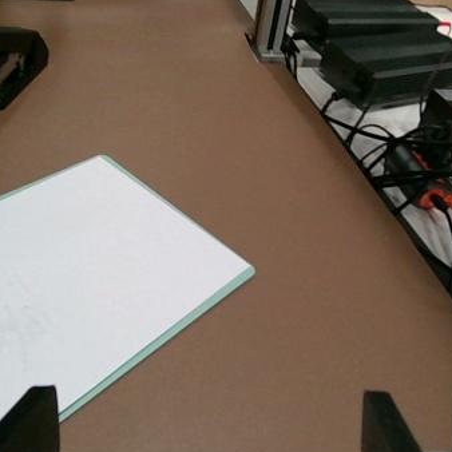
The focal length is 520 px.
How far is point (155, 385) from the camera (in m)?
0.365
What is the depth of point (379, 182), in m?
0.602
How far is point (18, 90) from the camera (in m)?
0.620
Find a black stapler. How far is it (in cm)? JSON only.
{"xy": [15, 54], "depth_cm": 60.5}
